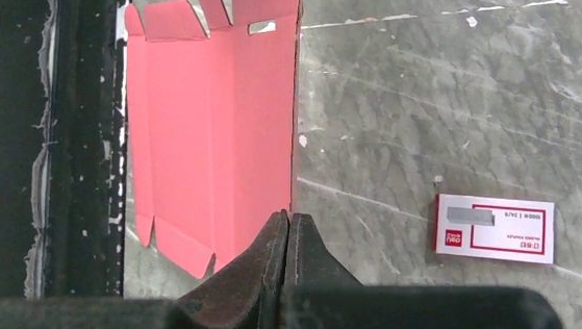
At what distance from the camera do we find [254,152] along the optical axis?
7.73 inches

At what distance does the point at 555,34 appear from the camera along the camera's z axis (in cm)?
29.4

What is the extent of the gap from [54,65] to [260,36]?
25.4 cm

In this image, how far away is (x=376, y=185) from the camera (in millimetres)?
302

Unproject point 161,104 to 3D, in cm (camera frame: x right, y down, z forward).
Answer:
(-8.0, -3.7, 28.5)

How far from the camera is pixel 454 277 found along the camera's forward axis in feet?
0.928

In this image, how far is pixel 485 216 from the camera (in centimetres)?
27.1

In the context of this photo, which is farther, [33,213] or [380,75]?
[33,213]

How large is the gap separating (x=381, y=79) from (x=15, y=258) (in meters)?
0.299

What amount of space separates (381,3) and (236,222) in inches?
7.63

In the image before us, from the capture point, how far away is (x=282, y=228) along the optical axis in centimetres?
12.8

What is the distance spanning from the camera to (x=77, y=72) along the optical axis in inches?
14.18

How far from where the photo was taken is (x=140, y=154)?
0.314m

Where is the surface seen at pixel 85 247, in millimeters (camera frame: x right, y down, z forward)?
(-150, 61, 336)

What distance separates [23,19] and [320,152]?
26.9 centimetres

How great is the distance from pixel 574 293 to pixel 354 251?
13.7cm

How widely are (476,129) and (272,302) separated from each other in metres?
0.253

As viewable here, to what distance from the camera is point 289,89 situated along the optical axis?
0.499 ft

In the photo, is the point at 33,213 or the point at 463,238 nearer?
the point at 463,238

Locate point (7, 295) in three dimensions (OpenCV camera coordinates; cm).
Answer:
(-20.9, 9.6, 33.9)

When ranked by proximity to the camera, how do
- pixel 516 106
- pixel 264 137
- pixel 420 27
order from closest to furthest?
pixel 264 137 → pixel 516 106 → pixel 420 27

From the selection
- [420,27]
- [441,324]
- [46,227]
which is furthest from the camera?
[46,227]

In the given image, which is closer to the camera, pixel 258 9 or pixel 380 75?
pixel 258 9
